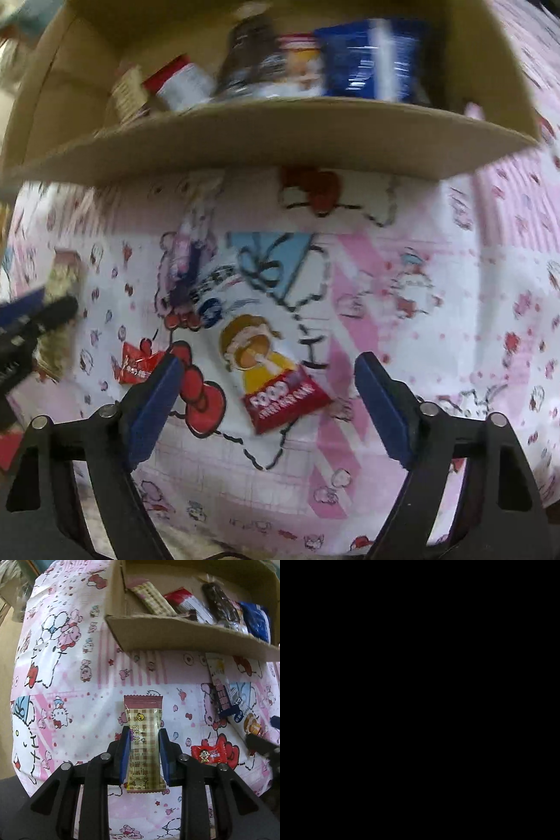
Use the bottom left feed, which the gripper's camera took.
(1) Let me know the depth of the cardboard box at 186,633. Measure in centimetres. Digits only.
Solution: 8.8
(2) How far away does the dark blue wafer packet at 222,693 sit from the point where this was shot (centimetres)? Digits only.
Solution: 14.0
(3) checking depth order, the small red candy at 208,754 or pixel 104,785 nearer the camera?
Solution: pixel 104,785
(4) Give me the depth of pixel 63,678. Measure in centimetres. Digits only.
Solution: 14.5
